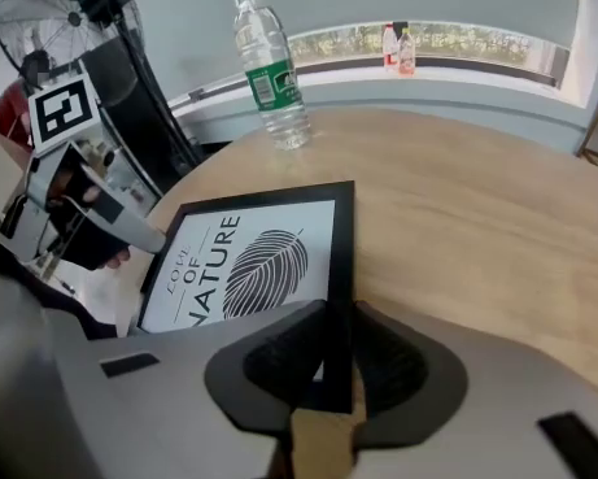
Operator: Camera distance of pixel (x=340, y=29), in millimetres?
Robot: 631
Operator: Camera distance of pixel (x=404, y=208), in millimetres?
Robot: 160
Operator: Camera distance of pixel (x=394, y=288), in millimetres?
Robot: 126
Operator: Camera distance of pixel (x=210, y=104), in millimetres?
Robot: 1126
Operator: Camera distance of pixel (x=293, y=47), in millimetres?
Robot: 877
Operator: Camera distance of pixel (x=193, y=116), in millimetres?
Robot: 1248
